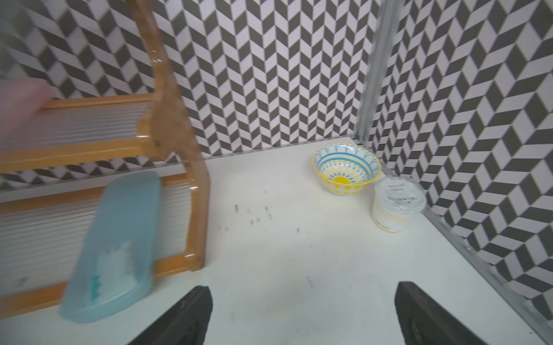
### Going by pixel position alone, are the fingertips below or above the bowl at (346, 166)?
Below.

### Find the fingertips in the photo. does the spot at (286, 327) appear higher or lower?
Lower.

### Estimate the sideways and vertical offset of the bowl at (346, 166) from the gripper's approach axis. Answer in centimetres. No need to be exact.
12 centimetres to the right and 7 centimetres down.

